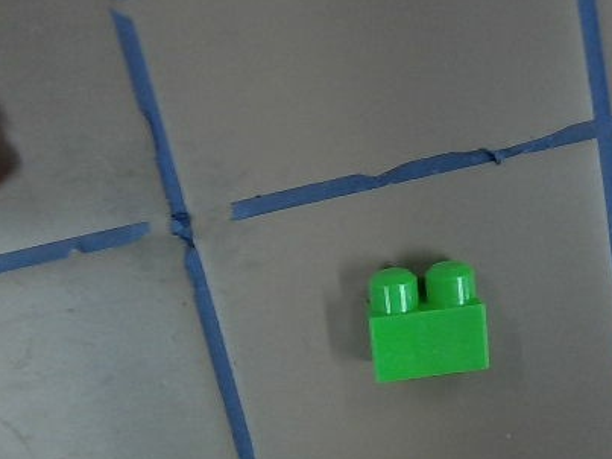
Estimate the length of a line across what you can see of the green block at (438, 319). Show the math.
True size: about 6.2 cm
Endpoints: (369, 327), (485, 314)
Apparent size = sqrt((485 - 369)^2 + (327 - 314)^2) = 117 px
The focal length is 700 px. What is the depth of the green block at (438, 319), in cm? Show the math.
Depth = focal length * true size / apparent size = 700 * 6.2 / 117 = 37.1 cm
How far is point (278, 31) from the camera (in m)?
0.36
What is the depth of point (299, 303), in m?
0.40
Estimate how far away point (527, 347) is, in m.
0.42
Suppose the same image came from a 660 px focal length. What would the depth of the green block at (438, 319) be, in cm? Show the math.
Depth = focal length * true size / apparent size = 660 * 6.2 / 117 = 35.0 cm
